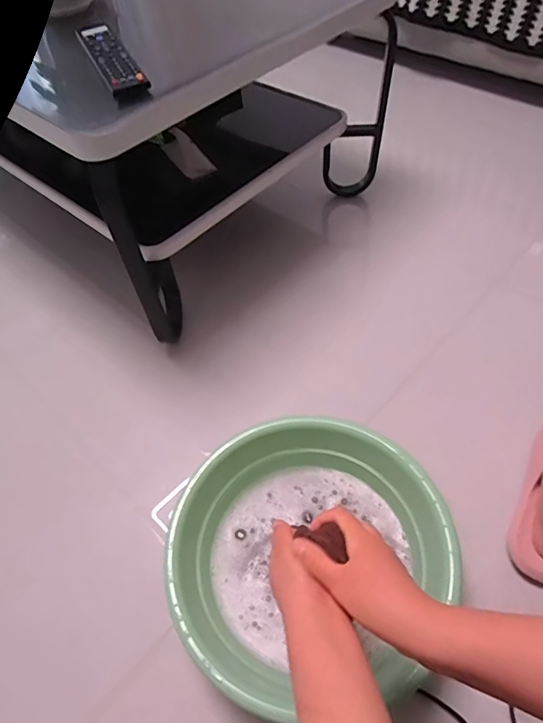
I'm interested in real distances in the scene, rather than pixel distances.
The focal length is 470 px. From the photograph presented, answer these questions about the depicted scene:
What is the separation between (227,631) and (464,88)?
1.603 m

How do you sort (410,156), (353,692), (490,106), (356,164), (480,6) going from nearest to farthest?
(353,692)
(356,164)
(480,6)
(490,106)
(410,156)

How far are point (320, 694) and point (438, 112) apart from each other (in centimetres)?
166.0

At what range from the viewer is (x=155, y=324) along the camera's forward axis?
833 millimetres

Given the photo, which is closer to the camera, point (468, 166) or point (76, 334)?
point (76, 334)

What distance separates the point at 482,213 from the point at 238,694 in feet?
5.148

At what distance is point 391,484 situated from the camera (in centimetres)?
64.9

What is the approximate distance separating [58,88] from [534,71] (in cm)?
118.9

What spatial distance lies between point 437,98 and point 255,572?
1.533 metres

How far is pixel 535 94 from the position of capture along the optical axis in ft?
4.354

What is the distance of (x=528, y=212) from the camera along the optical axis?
4.971 feet

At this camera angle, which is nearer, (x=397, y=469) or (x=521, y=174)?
(x=397, y=469)

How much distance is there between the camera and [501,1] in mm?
1201

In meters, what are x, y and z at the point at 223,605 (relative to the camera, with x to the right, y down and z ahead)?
(-0.063, 0.318, 0.609)

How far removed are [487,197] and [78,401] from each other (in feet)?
4.650

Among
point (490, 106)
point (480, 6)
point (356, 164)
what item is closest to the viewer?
point (356, 164)

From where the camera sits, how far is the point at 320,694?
12.41 inches

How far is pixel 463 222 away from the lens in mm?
1608

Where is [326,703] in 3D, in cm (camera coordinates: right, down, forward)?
(3.6, 22.6, 30.9)

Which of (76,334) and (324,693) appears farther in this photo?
(76,334)

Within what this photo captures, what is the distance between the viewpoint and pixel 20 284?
1.101 meters

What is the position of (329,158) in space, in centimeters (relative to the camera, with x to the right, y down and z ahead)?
(13.2, -46.4, 106.8)

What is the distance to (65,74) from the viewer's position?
2.749 feet
